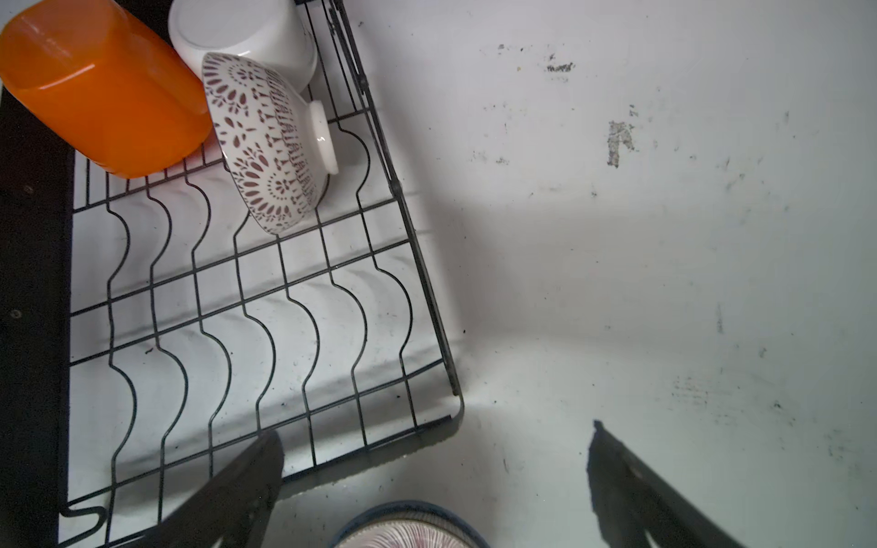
Question: you need to point at the black-and-white patterned bowl at pixel x=271, y=142 - up or down in your camera picture?
Answer: up

Question: What's the left-right, up-down, front-back correction to get the jaws on the orange bowl at pixel x=104, y=90? Round it.
Answer: left 23 cm; up 10 cm; forward 19 cm

Question: lateral delta fingertips to the black-and-white patterned bowl at pixel x=271, y=142
Round it.
Answer: left 10 cm

